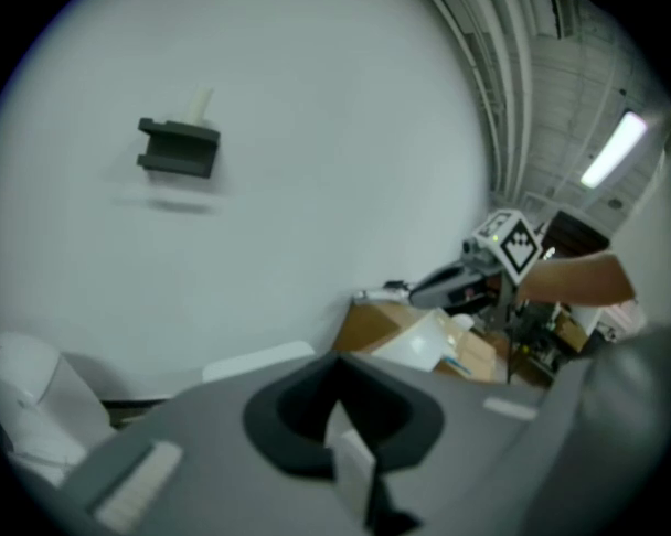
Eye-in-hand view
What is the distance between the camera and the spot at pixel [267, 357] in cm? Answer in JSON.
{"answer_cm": 51.0}
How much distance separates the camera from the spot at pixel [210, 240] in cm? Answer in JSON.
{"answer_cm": 38.4}
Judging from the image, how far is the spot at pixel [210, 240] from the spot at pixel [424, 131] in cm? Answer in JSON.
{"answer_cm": 106.1}
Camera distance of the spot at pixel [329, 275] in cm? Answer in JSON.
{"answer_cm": 72.3}
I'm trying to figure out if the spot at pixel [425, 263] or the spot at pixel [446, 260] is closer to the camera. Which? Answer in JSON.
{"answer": "spot at pixel [425, 263]"}
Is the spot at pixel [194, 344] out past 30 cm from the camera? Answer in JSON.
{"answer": true}
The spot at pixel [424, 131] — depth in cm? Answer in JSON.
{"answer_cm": 66.5}
